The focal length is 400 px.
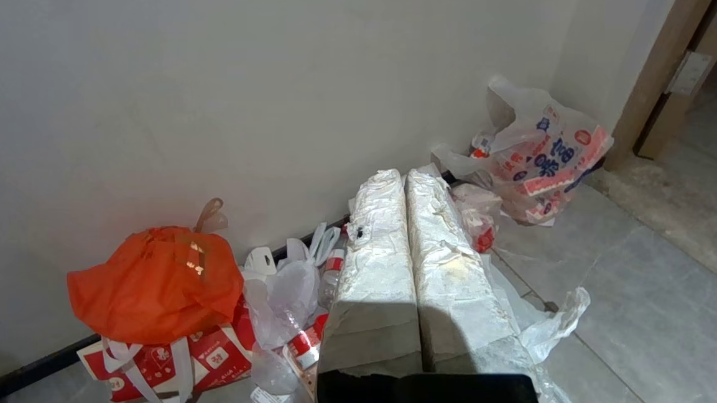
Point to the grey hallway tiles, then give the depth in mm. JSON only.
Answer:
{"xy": [652, 291], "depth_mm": 840}

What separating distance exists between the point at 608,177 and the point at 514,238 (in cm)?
36.5

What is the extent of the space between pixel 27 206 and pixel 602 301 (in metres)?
1.05

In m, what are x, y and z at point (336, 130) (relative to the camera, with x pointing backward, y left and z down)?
(-0.800, 0.043, -0.140)

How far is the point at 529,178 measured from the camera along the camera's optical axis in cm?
90.4

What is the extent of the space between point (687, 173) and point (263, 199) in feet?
3.69

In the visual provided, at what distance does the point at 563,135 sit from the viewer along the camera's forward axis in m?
0.88

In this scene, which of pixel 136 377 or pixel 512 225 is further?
pixel 512 225

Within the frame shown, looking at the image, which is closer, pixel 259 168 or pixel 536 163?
pixel 259 168

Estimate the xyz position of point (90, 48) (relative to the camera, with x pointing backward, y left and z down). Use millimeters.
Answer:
(-520, 342, -195)

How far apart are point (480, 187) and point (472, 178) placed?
7.1 centimetres

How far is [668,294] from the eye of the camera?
83.3 centimetres

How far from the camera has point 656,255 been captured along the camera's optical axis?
901 mm

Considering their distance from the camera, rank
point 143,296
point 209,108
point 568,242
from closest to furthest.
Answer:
point 143,296, point 209,108, point 568,242

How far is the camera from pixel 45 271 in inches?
26.72

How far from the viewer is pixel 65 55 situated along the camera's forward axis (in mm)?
512

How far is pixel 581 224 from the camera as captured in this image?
3.218 ft

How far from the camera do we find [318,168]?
33.06 inches
